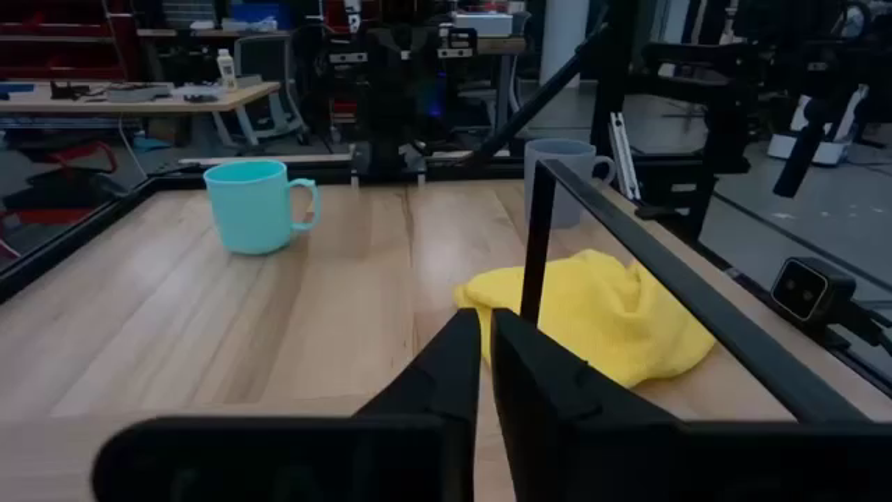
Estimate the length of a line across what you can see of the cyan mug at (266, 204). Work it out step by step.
Actual size ~ 10.6 cm
Edges: (255, 160), (277, 248)
Apparent size = sqrt((277 - 255)**2 + (248 - 160)**2) = 91 px
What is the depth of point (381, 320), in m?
0.404
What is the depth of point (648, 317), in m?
0.350
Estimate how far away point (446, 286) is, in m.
0.456
